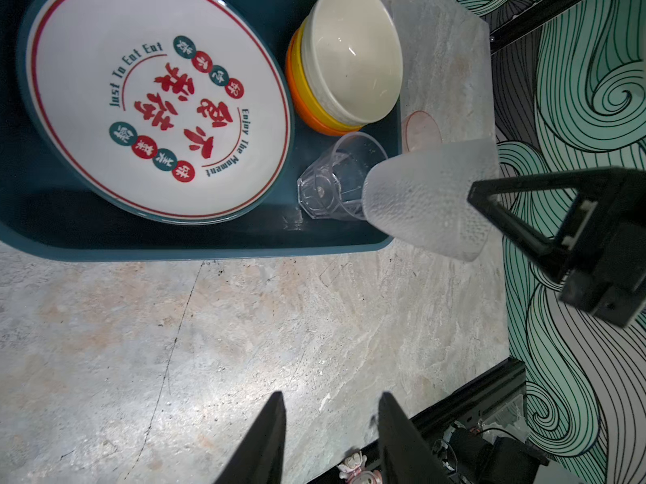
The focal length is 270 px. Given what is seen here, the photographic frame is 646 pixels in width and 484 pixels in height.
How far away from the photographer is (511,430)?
0.584 meters

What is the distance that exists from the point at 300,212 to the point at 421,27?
0.405m

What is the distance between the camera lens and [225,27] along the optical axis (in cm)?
26.4

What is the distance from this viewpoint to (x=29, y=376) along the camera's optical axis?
0.215 m

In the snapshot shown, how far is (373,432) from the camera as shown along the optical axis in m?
0.388

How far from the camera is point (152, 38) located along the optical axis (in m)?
0.243

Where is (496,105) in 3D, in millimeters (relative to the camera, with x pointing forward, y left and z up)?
(672, -435, 316)

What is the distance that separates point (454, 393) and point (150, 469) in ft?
1.585

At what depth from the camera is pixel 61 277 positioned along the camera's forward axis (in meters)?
0.227

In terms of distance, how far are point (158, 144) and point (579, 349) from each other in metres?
0.812

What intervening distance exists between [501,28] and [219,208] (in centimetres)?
76.4

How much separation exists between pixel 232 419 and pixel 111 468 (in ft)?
0.337

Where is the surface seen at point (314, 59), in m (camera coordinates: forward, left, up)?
(0.241, 0.007, 0.148)

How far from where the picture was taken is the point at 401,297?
42.9cm

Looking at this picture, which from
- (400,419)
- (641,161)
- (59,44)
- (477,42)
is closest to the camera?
(400,419)

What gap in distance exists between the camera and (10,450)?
20.7 cm

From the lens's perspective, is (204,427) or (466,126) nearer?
(204,427)

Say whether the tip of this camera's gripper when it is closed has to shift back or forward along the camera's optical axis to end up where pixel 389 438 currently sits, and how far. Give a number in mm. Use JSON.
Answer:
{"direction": "back", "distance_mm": 17}

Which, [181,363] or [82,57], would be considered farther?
[181,363]

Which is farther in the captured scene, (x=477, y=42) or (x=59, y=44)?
(x=477, y=42)

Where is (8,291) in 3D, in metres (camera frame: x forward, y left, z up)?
(0.212, 0.237, -0.035)

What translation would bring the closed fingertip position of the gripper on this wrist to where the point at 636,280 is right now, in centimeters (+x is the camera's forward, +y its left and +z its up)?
(2.7, -14.2, 3.7)

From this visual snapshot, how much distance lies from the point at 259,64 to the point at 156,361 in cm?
28.7

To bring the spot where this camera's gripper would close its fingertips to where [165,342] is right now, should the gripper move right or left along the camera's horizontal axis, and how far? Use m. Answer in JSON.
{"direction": "left", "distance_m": 0.152}

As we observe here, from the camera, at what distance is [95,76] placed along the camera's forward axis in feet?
0.726

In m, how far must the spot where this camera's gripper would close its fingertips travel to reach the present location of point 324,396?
0.290

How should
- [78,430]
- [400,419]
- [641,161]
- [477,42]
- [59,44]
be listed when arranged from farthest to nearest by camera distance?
[477,42] > [641,161] > [78,430] > [59,44] > [400,419]
